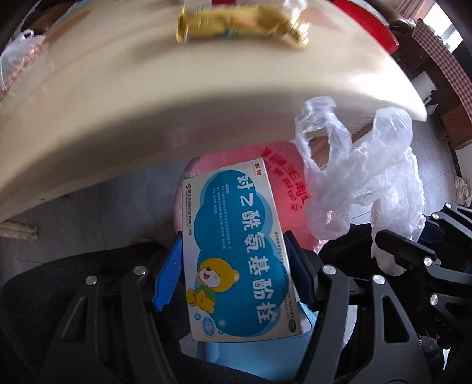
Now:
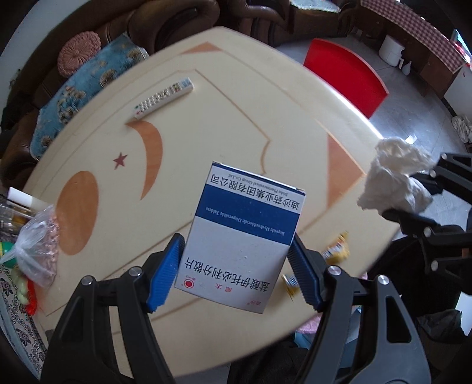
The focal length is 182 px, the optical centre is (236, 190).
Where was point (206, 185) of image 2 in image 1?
moved
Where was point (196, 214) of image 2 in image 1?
moved
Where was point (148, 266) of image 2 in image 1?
on the gripper
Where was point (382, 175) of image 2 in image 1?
moved
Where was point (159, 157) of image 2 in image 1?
out of view
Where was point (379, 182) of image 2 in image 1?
moved
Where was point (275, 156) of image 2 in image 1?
out of view
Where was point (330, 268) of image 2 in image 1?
on the gripper
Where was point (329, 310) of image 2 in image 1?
on the gripper
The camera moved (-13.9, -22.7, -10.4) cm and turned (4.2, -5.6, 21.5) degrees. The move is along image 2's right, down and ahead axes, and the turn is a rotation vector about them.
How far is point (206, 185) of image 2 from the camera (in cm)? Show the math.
Same point in image 1: it moved, so can't triangulate
Estimated depth ≈ 10.9 cm
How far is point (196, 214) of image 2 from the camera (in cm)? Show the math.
Same point in image 1: it moved, so can't triangulate
Estimated depth ≈ 10.7 cm
